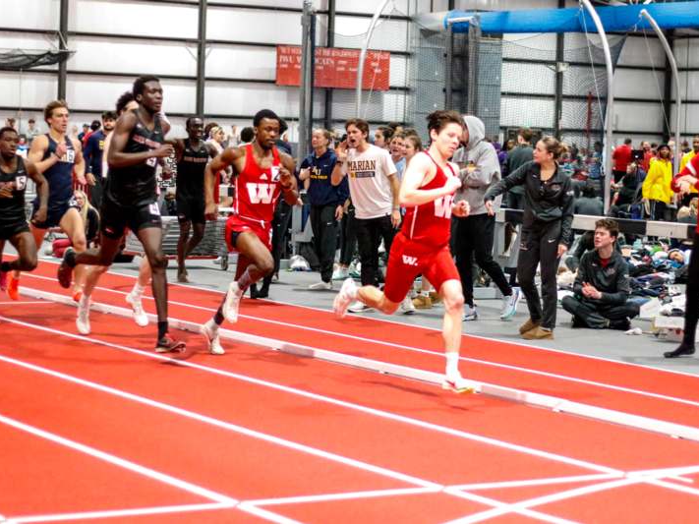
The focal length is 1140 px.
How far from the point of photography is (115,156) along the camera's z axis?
9.20 m

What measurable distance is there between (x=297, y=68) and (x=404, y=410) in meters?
28.2

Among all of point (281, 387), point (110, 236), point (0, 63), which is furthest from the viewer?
point (0, 63)

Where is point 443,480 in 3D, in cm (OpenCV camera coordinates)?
(47, 108, 566)

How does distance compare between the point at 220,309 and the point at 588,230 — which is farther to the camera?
the point at 588,230

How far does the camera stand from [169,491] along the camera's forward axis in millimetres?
5273

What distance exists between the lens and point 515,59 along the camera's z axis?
34560 millimetres

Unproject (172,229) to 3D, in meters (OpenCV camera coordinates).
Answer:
(-2.65, -0.49, 17.09)

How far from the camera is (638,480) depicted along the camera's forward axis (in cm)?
581

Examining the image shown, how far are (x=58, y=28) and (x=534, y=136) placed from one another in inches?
643

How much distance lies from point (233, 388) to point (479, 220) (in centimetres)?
481

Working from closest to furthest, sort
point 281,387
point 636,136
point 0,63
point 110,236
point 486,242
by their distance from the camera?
1. point 281,387
2. point 110,236
3. point 486,242
4. point 0,63
5. point 636,136

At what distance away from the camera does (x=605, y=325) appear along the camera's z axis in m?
12.2

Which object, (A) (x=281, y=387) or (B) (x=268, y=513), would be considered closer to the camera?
(B) (x=268, y=513)

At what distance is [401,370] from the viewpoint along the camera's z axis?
8721 millimetres

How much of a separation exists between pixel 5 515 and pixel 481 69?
14.6 meters

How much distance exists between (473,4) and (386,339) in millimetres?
18644

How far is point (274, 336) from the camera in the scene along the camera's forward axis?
10.6 m

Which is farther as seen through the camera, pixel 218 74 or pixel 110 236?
pixel 218 74

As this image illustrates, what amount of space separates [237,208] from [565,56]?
27.9 meters

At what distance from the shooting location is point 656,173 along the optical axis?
80.1ft

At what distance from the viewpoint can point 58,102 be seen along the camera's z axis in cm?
1164

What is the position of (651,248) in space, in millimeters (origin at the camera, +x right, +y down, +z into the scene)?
(5030, -229, 19075)
